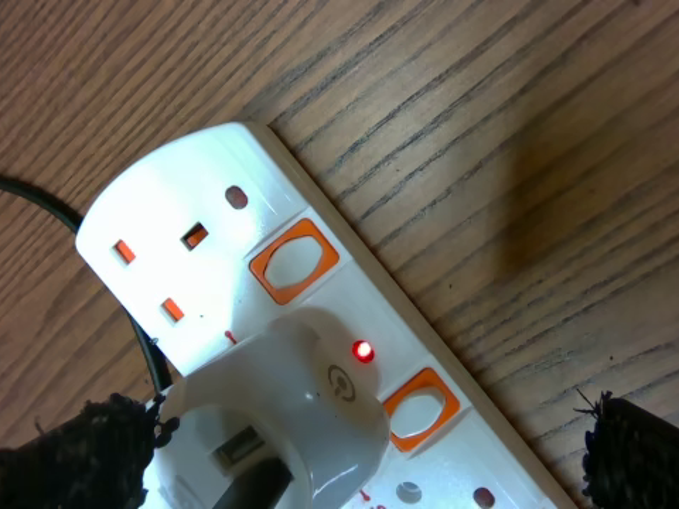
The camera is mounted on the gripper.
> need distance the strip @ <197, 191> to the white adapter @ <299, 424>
The distance is about 6.9 centimeters.
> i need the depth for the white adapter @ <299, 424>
10.0 centimeters or so.
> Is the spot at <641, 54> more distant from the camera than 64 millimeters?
Yes
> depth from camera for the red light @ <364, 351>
That's 12.7 centimeters.
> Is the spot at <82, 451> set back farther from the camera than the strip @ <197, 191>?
No
